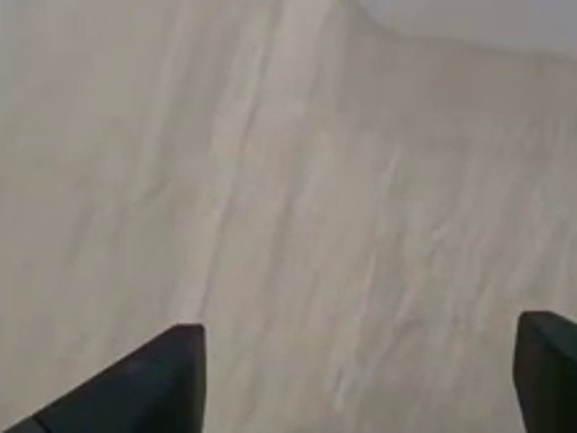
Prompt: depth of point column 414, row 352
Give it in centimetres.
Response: About 23.2 centimetres.

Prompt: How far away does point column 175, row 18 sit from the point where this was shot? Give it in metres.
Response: About 0.268 metres.

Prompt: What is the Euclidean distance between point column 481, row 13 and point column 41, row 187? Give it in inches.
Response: About 5.7 inches.

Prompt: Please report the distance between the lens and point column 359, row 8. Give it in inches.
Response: About 10.3 inches.

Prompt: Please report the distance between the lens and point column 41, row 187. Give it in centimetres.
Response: About 25.7 centimetres.

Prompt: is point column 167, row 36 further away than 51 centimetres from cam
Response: No.

